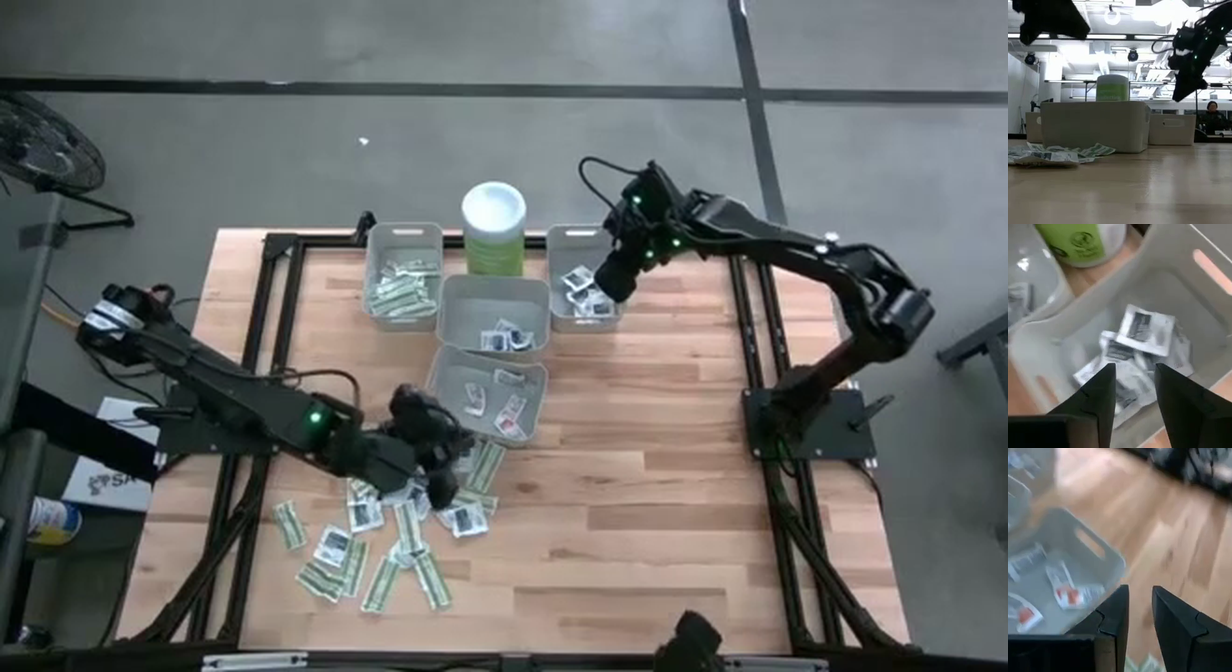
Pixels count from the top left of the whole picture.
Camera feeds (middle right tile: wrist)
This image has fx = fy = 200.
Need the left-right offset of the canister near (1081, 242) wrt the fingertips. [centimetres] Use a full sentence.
The off-center distance of the canister near (1081, 242) from the gripper centerline is 5.0 cm to the left.

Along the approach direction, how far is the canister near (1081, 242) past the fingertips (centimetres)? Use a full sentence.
Counting only the direction the gripper points, the canister near (1081, 242) is ahead of the jaw tips by 14.0 cm.

